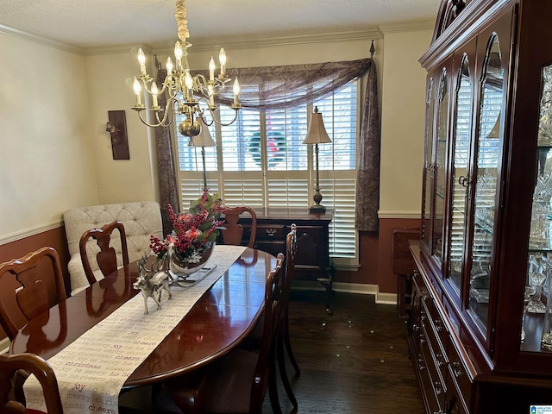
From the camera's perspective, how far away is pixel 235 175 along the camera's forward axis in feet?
12.6

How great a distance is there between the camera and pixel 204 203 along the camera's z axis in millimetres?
2211

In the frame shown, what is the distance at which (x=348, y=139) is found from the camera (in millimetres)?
3566

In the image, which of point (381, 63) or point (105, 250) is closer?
point (105, 250)

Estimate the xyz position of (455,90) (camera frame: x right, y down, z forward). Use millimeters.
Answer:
(824, -532, 1756)

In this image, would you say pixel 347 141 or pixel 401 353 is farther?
pixel 347 141

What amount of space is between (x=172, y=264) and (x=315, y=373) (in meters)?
1.23

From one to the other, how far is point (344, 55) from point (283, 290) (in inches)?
92.4

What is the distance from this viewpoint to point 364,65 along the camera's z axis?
3.35 m

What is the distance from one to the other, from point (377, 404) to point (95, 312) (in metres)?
1.67

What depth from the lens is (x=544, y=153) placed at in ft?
3.81

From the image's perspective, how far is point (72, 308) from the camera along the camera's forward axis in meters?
1.90

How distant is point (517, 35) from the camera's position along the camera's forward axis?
1.08m

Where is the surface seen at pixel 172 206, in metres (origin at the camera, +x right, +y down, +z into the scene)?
(-1.04, 0.00, 3.85)

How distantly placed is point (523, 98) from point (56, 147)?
3.53m

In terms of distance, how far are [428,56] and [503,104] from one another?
4.01ft

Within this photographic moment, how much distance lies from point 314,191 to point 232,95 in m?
1.21

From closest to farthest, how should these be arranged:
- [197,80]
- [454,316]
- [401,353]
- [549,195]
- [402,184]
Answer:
[549,195] < [454,316] < [197,80] < [401,353] < [402,184]

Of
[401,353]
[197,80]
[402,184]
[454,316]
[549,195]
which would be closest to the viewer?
[549,195]

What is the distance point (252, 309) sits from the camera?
186cm

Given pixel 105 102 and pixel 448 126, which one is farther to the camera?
pixel 105 102

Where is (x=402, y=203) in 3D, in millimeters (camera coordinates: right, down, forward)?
(1122, -27, 3402)

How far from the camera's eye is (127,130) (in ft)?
12.3
